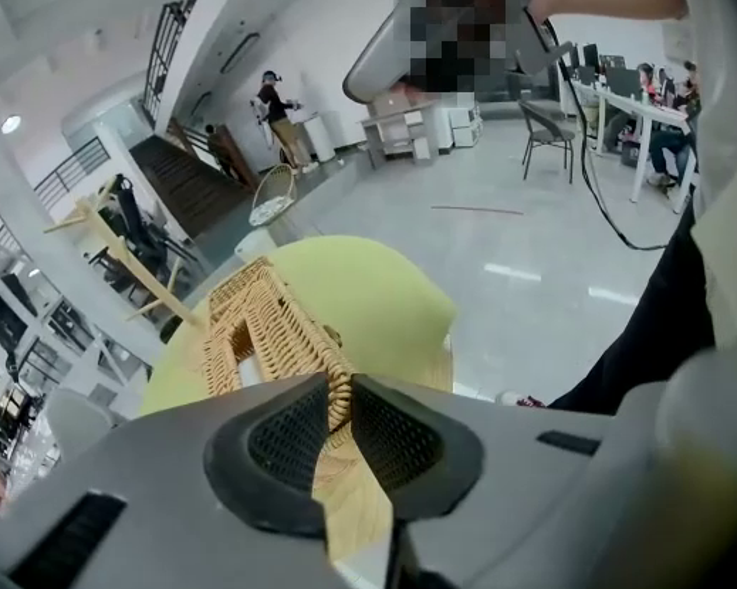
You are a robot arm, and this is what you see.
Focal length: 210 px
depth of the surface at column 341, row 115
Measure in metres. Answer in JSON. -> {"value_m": 2.62}
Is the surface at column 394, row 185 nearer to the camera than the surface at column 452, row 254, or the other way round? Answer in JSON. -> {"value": "surface at column 452, row 254"}
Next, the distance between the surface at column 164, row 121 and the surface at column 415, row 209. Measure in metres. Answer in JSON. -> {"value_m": 5.69}
